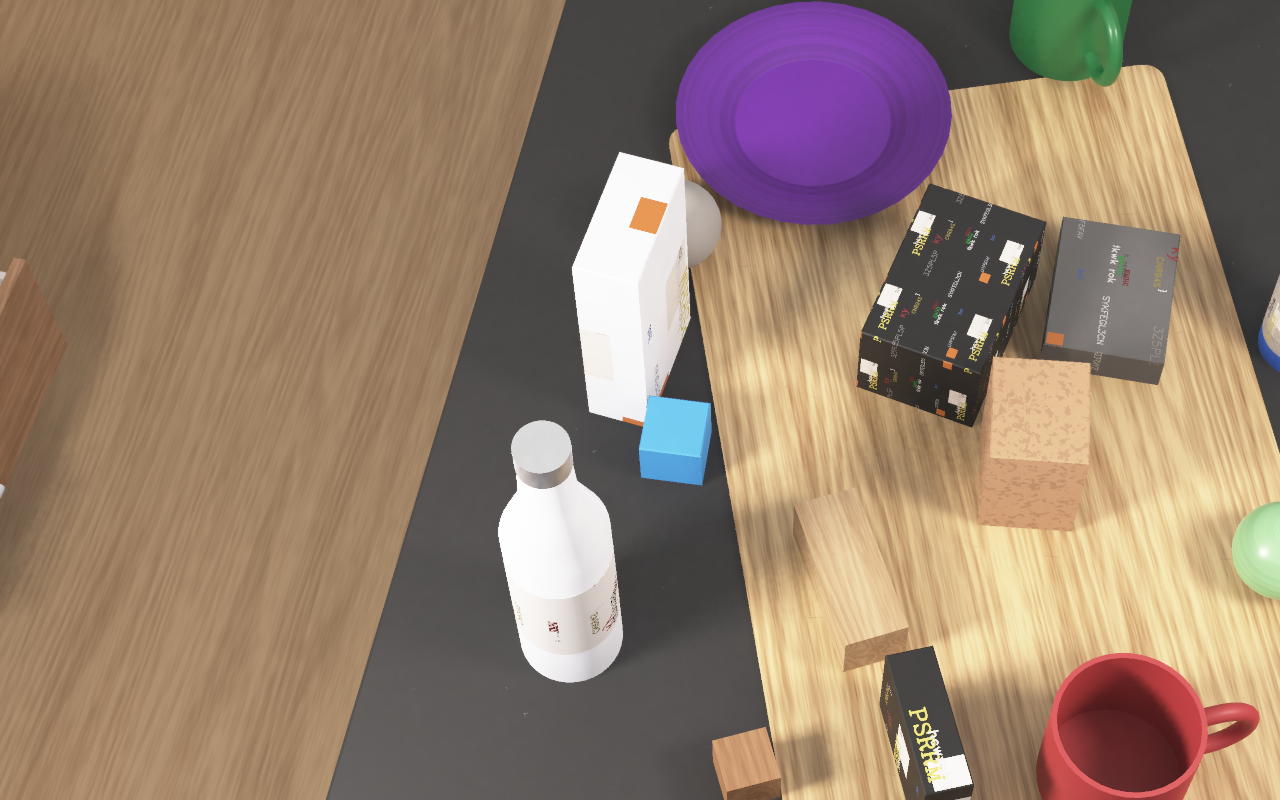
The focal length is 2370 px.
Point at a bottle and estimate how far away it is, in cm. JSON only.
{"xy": [559, 561], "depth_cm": 123.6}
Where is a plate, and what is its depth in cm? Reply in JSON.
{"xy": [813, 113], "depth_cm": 155.0}
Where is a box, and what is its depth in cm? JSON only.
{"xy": [949, 304], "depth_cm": 140.2}
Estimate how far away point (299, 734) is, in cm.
229.0
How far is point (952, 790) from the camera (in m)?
1.249
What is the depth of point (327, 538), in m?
2.393
